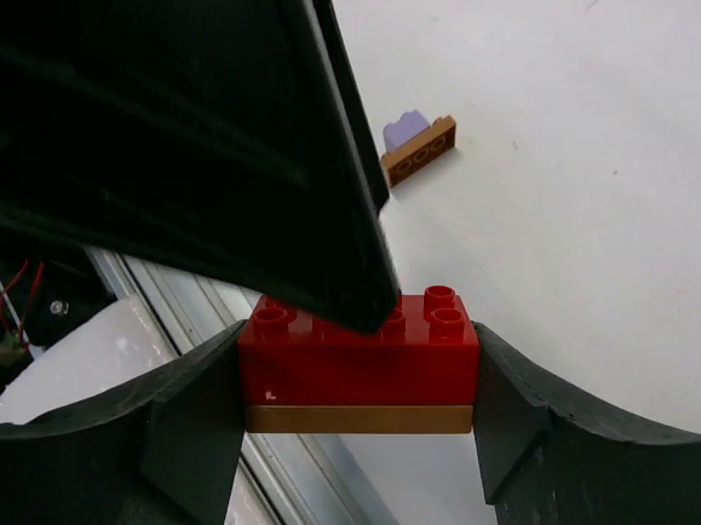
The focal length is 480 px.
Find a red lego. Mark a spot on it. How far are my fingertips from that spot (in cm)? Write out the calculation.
Where the fingertips would meet: pixel (359, 333), depth ≈ 14.9 cm
Red lego: pixel (299, 359), depth ≈ 12.7 cm
Forward = object depth - fingertip depth = 12.7 - 14.9 = -2.2 cm
Right of the fingertips ≈ -1.5 cm
Down from the fingertips ≈ 0.4 cm
Distance = √(forward² + right² + down²) = √((-2.2)² + (-1.5)² + 0.4²) = 2.7 cm
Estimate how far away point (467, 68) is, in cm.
39.9
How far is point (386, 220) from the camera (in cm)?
36.6
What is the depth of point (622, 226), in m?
0.344
